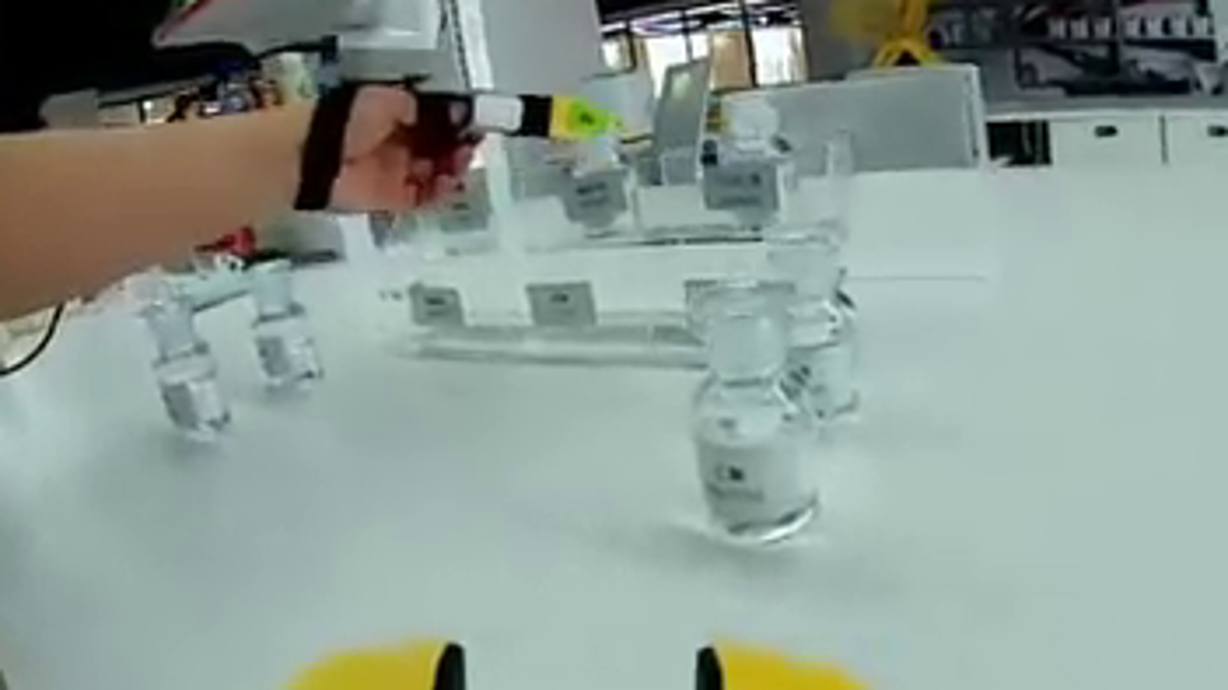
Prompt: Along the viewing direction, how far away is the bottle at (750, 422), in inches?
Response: About 9.6 inches from the camera.

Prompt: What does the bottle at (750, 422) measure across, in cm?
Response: Maybe 3.9 centimeters.

